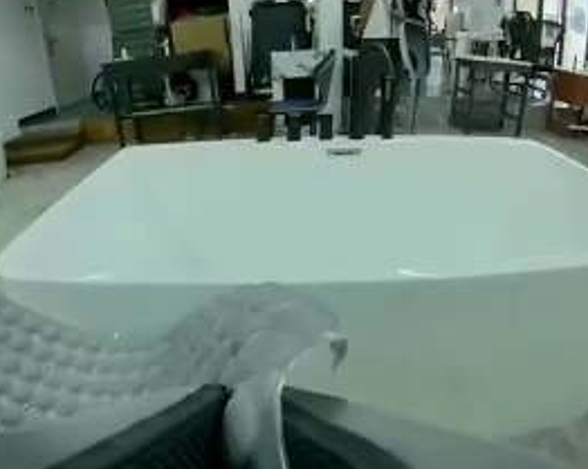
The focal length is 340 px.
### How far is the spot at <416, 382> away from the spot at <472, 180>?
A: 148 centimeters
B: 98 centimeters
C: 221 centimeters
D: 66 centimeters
D

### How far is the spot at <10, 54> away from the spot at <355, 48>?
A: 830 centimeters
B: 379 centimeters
B

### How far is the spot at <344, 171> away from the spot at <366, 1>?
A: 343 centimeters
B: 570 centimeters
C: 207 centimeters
C

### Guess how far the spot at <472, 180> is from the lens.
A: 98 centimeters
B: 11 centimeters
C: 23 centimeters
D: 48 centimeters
A

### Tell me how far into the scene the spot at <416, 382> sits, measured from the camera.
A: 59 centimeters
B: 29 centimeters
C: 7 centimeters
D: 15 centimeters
A

